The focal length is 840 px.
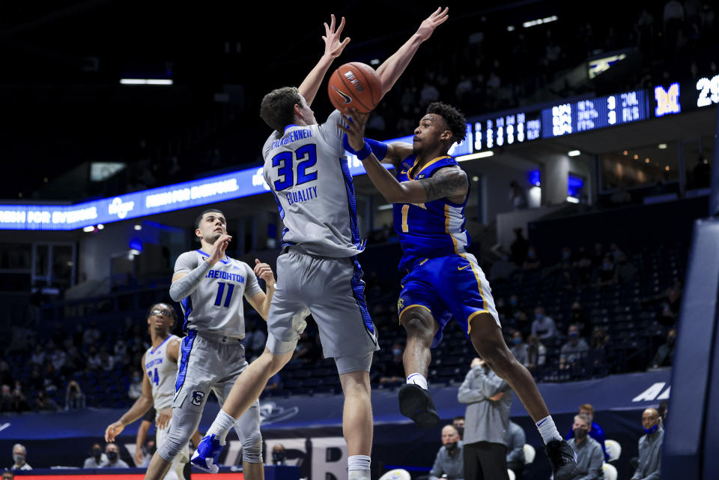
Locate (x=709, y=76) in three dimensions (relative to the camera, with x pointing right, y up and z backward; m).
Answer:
(7.32, 3.42, -17.48)

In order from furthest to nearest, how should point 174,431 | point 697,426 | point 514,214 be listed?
point 514,214 → point 174,431 → point 697,426

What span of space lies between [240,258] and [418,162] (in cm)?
2453

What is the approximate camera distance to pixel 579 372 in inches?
541

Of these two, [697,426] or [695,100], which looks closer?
[697,426]

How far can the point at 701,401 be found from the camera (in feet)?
6.37

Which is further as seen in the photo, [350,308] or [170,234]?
[170,234]

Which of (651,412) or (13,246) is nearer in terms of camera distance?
(651,412)

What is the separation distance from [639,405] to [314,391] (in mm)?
7228

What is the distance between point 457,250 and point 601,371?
9436mm

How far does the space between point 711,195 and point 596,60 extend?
77.1ft

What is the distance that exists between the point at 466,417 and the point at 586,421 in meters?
1.50

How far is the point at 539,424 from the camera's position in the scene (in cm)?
491

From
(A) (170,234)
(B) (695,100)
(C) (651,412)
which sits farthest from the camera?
(A) (170,234)

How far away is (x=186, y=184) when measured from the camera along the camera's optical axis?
28406 millimetres

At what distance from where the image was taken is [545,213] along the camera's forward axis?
24047 millimetres

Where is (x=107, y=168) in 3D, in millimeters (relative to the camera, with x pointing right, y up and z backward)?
(-10929, 3102, -36281)

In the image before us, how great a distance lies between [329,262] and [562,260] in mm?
16634

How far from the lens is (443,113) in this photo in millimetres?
5273

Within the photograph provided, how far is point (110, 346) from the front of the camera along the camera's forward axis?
2573 cm

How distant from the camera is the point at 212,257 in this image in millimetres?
5656

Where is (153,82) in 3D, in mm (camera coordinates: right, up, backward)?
(-8554, 6536, -34688)

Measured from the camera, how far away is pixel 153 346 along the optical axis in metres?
7.86
